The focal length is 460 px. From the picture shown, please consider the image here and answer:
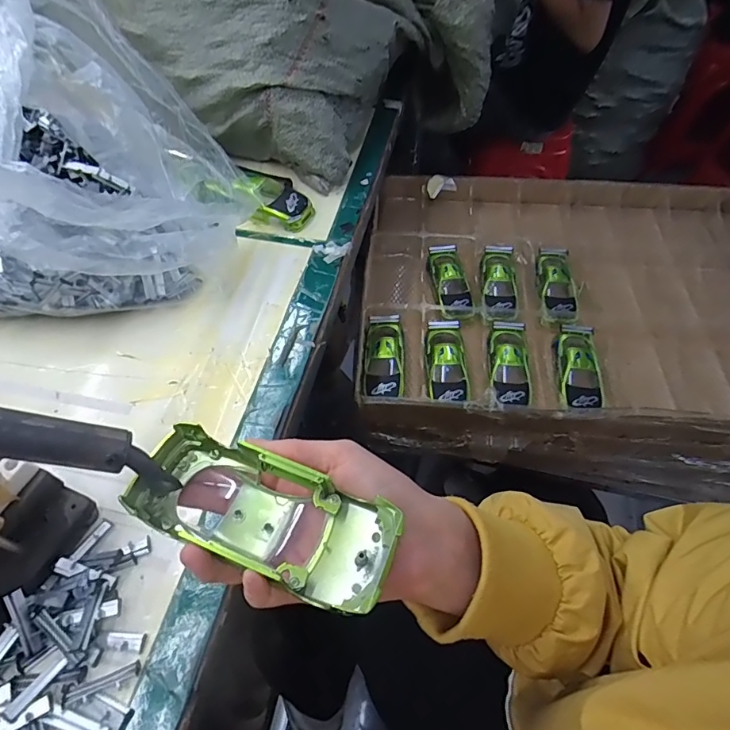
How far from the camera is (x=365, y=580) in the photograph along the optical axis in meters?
0.211

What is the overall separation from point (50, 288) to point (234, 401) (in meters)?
0.193

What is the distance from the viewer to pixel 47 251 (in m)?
0.364

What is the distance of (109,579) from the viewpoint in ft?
1.042

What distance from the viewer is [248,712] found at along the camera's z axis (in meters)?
0.746

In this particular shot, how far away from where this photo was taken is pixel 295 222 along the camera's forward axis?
53.5cm

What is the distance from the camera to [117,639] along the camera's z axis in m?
0.301

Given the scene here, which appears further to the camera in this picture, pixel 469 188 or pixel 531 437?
pixel 469 188

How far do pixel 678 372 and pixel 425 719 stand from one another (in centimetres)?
63.7

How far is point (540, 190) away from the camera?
32.67 inches

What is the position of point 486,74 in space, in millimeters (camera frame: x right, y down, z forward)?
(189, -452, 719)

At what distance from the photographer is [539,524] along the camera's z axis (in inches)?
11.47

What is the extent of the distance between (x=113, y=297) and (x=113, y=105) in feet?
0.543

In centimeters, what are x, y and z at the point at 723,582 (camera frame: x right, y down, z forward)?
(18.0, 10.9, 23.2)

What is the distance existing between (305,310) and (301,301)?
0.016 metres

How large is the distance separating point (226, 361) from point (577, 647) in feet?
1.125

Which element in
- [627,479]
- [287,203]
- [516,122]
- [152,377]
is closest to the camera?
[152,377]

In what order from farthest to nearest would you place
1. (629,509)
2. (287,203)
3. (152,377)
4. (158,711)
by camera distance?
(629,509), (287,203), (152,377), (158,711)

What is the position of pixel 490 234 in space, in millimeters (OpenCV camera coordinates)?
(222, -230, 813)

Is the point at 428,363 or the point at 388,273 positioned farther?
the point at 388,273

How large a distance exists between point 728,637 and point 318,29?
2.078 ft

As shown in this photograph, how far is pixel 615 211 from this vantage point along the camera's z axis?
79.9 centimetres
